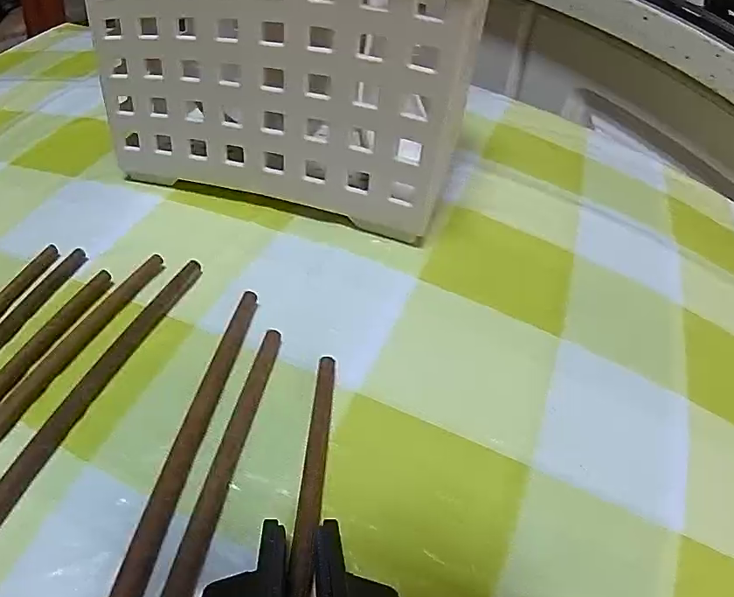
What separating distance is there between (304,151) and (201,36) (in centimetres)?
5.8

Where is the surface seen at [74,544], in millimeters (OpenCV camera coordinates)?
(-74, 60, 112)

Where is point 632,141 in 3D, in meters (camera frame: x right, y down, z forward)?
(0.247, -0.156, 0.449)

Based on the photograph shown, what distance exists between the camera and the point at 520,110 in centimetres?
34.4

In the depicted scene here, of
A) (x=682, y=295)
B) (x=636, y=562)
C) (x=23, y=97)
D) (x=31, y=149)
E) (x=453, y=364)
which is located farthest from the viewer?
(x=23, y=97)

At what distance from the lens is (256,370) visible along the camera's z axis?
0.519 ft

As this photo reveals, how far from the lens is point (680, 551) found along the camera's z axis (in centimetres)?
13.3

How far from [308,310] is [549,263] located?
0.106 metres

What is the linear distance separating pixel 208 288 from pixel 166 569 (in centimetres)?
10.0

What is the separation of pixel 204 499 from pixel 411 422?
0.206ft

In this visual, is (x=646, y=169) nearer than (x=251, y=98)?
No

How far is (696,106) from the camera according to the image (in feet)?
1.222

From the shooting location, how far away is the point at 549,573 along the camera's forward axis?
0.124 m

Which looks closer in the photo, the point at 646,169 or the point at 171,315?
the point at 171,315

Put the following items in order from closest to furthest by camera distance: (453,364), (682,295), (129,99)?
(453,364) → (129,99) → (682,295)

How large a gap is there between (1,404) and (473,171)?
0.759 feet

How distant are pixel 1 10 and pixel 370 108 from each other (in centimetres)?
232.2

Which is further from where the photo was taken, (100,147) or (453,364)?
(100,147)

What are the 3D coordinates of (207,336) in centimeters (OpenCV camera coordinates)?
(-5.1, 1.1, 16.8)

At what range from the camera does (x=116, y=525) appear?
0.387ft

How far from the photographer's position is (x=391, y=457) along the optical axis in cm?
14.4

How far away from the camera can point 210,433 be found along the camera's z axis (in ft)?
0.465

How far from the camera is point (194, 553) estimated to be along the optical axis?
0.116 meters
